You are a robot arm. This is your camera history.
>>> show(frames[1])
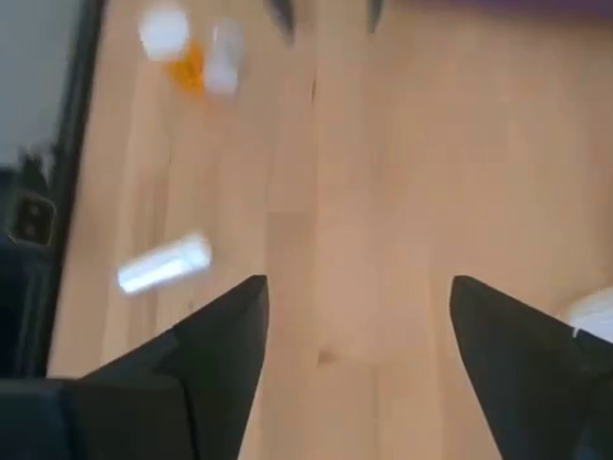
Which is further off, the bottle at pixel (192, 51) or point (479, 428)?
The farther one is the bottle at pixel (192, 51).
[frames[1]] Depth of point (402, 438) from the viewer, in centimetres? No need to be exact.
Its depth is about 31 centimetres.
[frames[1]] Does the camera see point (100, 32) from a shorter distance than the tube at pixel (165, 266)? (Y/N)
N
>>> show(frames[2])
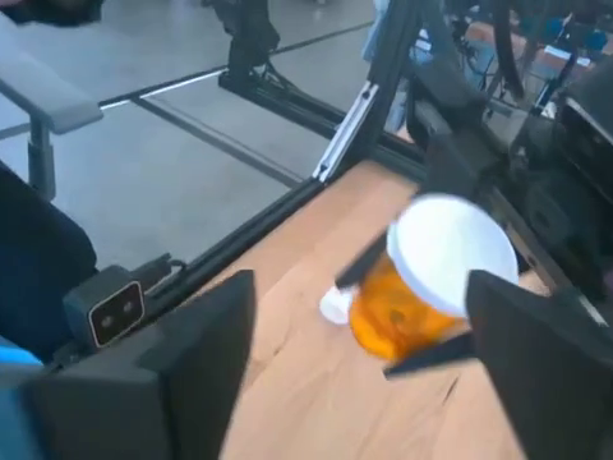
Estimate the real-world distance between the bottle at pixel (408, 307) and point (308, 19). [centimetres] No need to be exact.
Looks like 392 centimetres.
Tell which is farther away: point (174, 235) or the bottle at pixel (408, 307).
Point (174, 235) is more distant.
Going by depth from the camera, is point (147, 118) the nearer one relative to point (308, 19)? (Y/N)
Y
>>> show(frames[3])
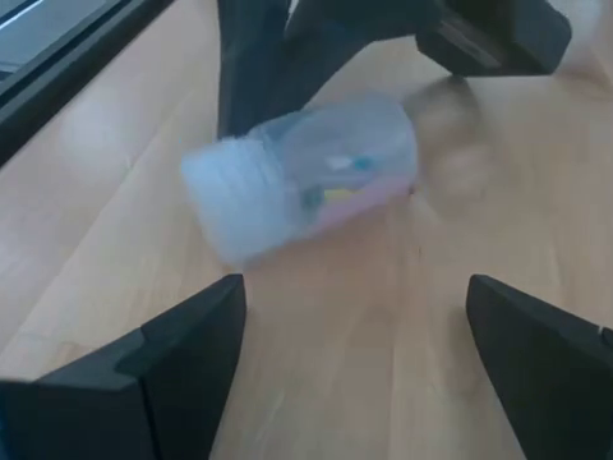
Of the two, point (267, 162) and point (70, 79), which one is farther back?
It would be point (70, 79).
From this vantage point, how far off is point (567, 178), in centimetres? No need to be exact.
Estimated at 14 centimetres.
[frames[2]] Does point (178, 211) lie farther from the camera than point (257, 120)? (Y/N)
N
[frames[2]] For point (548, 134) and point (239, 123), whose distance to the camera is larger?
Point (239, 123) is further.
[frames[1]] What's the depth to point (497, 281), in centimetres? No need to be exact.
Estimated at 33 centimetres.
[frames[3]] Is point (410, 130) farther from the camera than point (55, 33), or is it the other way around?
Point (55, 33), it's more distant.
